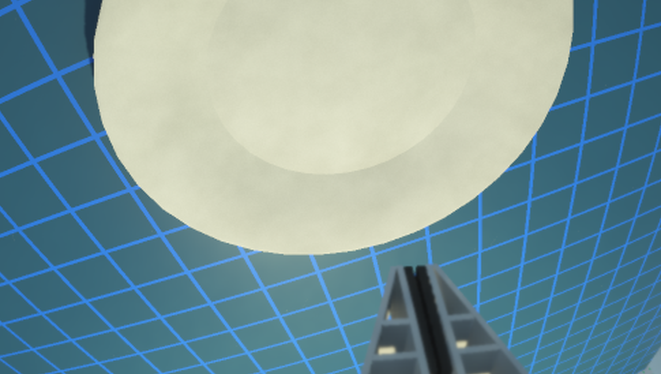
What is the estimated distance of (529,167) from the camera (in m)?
0.379

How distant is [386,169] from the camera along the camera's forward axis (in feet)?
1.111

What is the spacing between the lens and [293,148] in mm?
312

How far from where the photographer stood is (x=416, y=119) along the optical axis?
1.042ft

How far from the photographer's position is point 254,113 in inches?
11.37

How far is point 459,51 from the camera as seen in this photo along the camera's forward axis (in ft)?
0.951

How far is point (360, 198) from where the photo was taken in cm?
34.5

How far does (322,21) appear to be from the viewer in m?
0.259

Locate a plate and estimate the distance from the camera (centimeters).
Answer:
(331, 44), 27.0 centimeters
